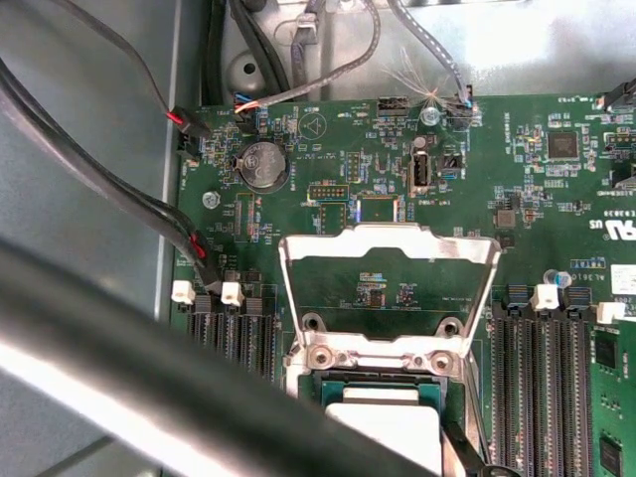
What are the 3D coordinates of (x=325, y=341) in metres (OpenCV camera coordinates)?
(0.003, 0.038, 0.154)

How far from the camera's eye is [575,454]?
5.57 inches

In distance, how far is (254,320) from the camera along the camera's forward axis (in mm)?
162

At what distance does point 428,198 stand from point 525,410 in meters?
0.089

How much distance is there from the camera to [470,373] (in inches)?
5.81

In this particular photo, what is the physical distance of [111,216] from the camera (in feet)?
0.444

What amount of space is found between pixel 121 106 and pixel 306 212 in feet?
0.260

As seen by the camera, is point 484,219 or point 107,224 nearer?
point 107,224

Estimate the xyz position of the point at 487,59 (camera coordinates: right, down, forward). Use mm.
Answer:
(77, -84, 177)

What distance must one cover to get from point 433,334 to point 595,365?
0.184 ft

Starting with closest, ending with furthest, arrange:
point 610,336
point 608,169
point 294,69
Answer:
point 610,336 → point 608,169 → point 294,69

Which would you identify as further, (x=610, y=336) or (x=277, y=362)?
(x=277, y=362)

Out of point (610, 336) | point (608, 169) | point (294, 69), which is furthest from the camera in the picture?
point (294, 69)

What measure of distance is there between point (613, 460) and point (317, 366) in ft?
0.338

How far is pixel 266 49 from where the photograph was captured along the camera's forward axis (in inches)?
7.48

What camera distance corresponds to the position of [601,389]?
135 millimetres

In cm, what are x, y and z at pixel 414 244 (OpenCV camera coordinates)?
(2.6, 0.0, 10.6)

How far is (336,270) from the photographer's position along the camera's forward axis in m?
0.163

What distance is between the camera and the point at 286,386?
159mm

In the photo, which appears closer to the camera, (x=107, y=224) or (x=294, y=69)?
(x=107, y=224)

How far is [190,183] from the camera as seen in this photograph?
17.5 cm

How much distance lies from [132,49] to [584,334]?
189 mm
